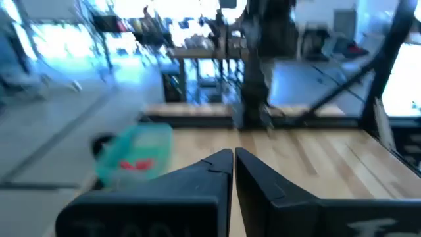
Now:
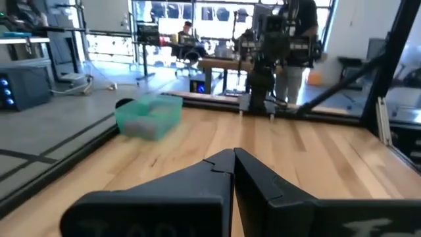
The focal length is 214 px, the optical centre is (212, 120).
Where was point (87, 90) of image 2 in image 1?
[44, 93]
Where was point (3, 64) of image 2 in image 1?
out of view
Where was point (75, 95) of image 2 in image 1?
[30, 100]
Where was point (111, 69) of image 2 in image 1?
[68, 64]
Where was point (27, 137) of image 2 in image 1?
out of view
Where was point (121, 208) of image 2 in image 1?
on the gripper
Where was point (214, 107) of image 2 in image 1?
[205, 124]
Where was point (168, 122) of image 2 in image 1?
[161, 163]
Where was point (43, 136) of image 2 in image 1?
[0, 156]
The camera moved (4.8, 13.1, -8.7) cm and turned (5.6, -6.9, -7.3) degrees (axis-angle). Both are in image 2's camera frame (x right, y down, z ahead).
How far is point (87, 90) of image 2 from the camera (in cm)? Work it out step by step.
In image 1: (44, 93)
Lens distortion: small
With the camera's turn undone = (44, 93) rotated by (-5.6, 6.9, 7.3) degrees = (87, 98)
Disparity in y = 98 - 90 = 8 px, too small to triangulate
Depth ≈ 371.1 cm
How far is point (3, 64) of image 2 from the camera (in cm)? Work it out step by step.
In image 1: out of view, so can't triangulate
Depth ≈ 285.4 cm
